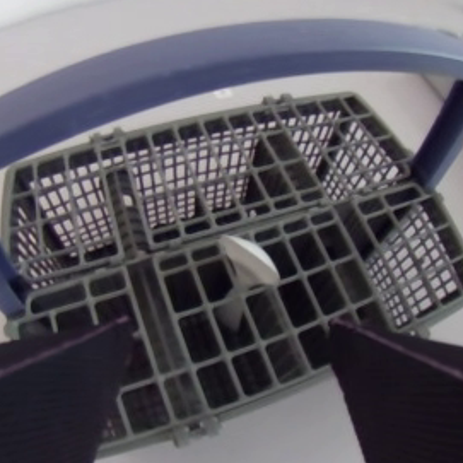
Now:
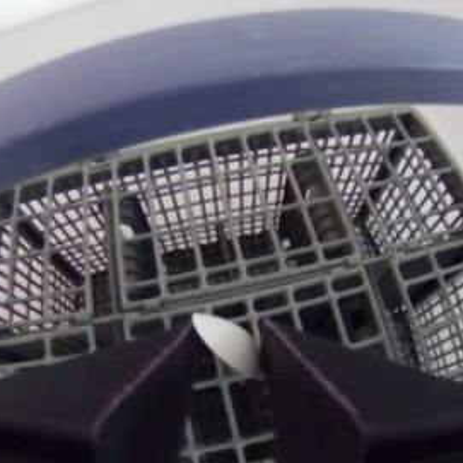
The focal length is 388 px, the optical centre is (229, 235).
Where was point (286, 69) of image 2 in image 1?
[315, 50]
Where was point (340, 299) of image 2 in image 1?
[319, 230]
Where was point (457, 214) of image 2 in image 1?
[396, 169]
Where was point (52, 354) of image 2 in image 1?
[92, 295]
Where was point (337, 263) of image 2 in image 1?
[312, 205]
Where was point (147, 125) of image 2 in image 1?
[248, 74]
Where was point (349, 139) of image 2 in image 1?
[305, 118]
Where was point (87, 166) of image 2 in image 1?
[99, 144]
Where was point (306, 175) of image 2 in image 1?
[277, 145]
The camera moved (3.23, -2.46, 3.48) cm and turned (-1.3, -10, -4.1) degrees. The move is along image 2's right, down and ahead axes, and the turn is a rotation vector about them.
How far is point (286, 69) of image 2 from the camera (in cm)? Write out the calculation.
Match in image 1: (315, 50)
Lens distortion: too large to triangulate
Depth by eye ~ 4.6 cm
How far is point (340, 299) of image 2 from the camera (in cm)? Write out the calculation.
Match in image 1: (319, 230)
Lens distortion: small
Corrected for the turn = (319, 230) rotated by (1.3, 10, 4.1) degrees = (395, 230)
Parallax in y = 230 - 299 = -69 px
Pixels from centre = 230 - 235 = -5 px
Depth = (focal length * move down - pixels from centre * move ahead) / parallax = (388 * (-2.46) - (-5) * 3.48) / (-69) = (-954.48 - (-17.4)) / (-69) = -937.08 / (-69) = 13.6 cm
